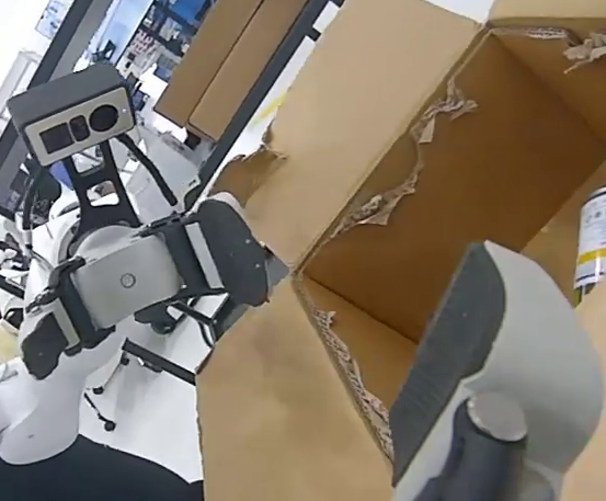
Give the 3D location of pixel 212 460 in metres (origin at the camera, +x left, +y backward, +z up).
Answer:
(0.060, -0.356, -0.142)

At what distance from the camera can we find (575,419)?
8.5 centimetres

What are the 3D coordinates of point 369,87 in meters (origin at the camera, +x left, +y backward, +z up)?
(-0.055, -0.439, 0.130)

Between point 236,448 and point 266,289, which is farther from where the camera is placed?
point 236,448

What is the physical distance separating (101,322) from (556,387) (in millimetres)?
250

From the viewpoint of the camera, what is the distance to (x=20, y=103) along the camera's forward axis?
261 mm

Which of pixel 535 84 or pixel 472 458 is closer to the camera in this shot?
pixel 472 458

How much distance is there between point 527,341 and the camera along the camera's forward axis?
0.085 meters

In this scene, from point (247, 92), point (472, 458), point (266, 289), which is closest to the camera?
point (472, 458)

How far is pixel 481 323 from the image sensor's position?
89 millimetres

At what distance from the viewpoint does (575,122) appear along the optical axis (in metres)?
0.448

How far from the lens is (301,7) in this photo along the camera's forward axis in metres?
0.858

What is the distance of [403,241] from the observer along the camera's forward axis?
0.455 metres

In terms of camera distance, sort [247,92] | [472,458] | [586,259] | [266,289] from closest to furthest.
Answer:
[472,458] < [266,289] < [586,259] < [247,92]

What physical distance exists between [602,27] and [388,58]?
16.9cm

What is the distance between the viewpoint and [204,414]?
1.302ft

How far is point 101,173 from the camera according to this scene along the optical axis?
322mm

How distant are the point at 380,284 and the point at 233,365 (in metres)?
0.143

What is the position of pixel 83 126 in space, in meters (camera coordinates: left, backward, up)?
(0.120, -0.275, 0.066)

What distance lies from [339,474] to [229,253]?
0.123 m

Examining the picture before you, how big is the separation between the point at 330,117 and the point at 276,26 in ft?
1.586

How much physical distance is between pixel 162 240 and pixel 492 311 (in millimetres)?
230

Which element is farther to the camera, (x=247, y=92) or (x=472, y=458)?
(x=247, y=92)
